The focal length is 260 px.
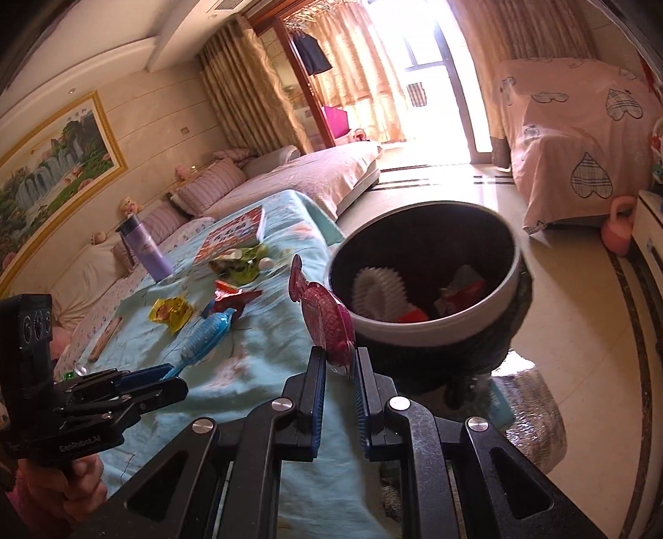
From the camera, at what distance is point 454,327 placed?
167 mm

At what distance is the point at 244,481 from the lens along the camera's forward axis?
1.68 inches

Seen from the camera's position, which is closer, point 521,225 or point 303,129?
point 521,225

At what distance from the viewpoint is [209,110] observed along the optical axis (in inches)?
97.01

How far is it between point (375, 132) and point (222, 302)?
3696 millimetres

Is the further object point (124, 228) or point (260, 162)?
point (260, 162)

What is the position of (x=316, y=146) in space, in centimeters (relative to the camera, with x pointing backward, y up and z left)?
(-253.0, 130.6, 16.3)

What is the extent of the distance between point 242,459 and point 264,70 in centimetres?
278.8

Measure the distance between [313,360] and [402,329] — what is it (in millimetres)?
94

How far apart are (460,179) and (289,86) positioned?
2014 mm

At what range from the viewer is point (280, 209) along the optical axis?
2.037 ft

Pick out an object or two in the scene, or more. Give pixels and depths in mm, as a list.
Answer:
- pink wrapper [327, 322]: 118 mm
- bin [424, 267]: 337 mm

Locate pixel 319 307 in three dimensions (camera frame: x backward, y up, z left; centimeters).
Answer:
(-12.4, -1.8, 0.6)

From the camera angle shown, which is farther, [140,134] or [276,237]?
[140,134]

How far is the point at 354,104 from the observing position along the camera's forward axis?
10.423 feet

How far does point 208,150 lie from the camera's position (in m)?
2.58

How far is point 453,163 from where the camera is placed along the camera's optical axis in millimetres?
1948

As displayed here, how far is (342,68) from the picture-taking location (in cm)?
283.2
